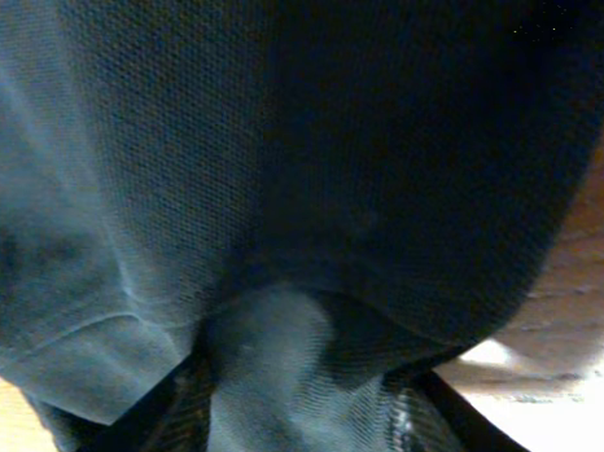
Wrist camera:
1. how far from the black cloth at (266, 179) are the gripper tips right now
About 49 mm straight-line.
